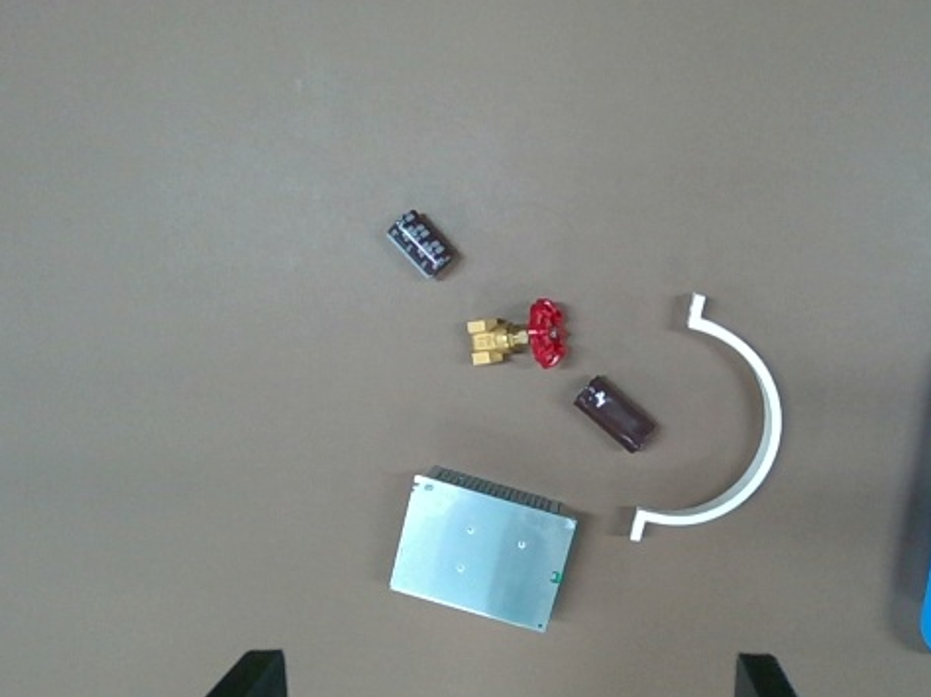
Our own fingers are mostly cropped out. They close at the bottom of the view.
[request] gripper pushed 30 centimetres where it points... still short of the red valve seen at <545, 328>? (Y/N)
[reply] Y
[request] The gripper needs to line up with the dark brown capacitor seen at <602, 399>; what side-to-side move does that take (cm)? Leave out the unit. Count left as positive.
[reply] -4
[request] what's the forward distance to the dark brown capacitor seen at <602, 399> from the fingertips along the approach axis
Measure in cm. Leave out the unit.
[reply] 43
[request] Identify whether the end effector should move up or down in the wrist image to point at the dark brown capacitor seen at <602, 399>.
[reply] up
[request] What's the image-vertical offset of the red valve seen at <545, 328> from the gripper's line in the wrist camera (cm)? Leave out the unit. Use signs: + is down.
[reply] -8
